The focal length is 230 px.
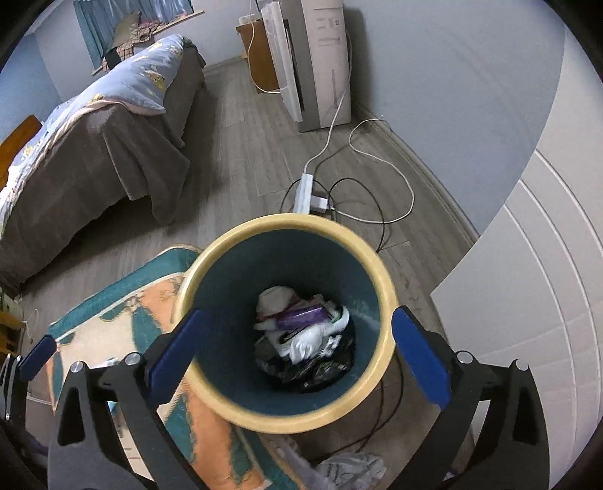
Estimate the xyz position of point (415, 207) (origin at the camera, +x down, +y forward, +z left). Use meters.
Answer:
(-0.112, 0.596, -0.334)

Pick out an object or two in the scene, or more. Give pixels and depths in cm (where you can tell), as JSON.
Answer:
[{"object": "crumpled wad", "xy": [351, 467]}, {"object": "bin", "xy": [286, 234], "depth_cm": 31.0}, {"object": "purple spray bottle", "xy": [302, 315], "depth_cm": 39.4}]

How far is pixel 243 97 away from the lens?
1.24 m

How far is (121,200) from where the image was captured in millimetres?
871

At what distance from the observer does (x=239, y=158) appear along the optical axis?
2.770 feet

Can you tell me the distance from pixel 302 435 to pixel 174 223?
0.73m

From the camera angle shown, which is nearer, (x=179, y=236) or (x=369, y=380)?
(x=369, y=380)

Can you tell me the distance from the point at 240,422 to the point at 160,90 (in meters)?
1.01

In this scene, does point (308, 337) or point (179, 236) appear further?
point (179, 236)

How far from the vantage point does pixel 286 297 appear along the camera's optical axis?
41.2cm

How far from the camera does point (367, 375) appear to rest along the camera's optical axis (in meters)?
0.19

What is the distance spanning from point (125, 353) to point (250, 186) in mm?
619

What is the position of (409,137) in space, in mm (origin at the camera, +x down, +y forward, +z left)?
(-342, 608, -346)

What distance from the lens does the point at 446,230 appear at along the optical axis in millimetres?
541

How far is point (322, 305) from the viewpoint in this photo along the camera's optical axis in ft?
1.34

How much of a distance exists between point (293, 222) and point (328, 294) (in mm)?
182

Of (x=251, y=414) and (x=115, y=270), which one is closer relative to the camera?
(x=251, y=414)

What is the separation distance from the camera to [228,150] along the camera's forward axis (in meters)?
0.89
